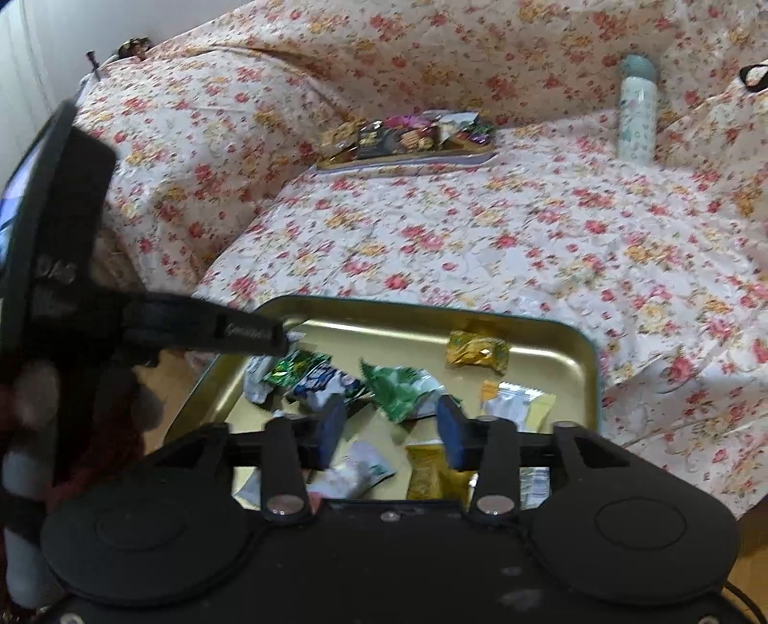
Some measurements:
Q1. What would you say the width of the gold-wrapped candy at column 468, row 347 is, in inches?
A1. 0.9 inches

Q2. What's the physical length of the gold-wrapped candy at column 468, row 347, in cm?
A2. 5.2 centimetres

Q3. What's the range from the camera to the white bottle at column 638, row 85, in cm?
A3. 37.5 centimetres

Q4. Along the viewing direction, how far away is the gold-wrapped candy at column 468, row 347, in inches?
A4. 11.2 inches

